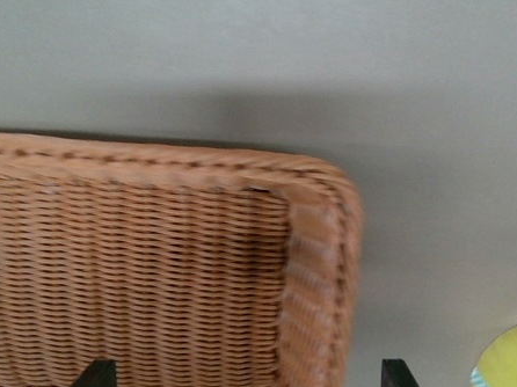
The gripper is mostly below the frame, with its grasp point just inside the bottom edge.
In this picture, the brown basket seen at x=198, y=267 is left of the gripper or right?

Left

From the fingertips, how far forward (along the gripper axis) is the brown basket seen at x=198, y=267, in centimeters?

About 15.0 cm

